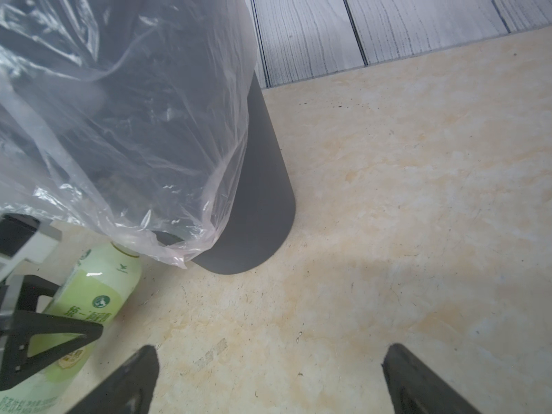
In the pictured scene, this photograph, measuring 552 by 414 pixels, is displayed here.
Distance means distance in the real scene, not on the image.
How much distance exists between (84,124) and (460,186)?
355mm

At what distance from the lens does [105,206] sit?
13.4 centimetres

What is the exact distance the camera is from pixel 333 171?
356 millimetres

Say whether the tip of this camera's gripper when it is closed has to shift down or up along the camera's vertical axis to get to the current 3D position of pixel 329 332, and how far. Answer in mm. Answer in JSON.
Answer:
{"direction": "down", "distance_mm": 71}

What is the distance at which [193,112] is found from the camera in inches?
5.18

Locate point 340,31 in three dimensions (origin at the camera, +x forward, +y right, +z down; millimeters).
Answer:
(463, 125, -320)

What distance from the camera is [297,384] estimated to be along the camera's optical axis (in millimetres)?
227

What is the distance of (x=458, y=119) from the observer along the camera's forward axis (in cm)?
33.2

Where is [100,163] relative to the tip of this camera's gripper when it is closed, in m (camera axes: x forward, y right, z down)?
(0.025, -0.090, -0.074)

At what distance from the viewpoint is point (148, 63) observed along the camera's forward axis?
0.11 metres

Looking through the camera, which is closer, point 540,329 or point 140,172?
point 140,172

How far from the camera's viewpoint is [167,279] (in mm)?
348

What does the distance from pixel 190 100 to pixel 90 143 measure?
5.3 centimetres

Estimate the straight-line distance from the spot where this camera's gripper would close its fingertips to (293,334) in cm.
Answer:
17.8

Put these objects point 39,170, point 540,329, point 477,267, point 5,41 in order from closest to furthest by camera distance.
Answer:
1. point 5,41
2. point 39,170
3. point 540,329
4. point 477,267

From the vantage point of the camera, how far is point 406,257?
0.26 metres

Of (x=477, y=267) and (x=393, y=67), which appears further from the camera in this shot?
(x=393, y=67)

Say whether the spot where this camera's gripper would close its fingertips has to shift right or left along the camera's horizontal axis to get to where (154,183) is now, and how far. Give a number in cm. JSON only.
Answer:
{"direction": "left", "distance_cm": 7.2}

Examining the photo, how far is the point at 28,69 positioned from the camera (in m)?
0.09

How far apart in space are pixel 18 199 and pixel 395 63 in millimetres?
542

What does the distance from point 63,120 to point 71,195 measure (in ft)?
0.13

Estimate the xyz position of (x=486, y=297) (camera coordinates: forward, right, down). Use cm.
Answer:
(21.6, 19.7, 7.9)

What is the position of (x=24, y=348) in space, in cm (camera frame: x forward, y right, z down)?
(21.3, -23.7, 12.4)

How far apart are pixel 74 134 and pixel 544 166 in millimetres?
423

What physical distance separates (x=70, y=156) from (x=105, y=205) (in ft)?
0.10

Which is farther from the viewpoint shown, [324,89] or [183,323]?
[324,89]

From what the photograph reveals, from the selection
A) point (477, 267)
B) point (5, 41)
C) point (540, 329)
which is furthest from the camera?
point (477, 267)
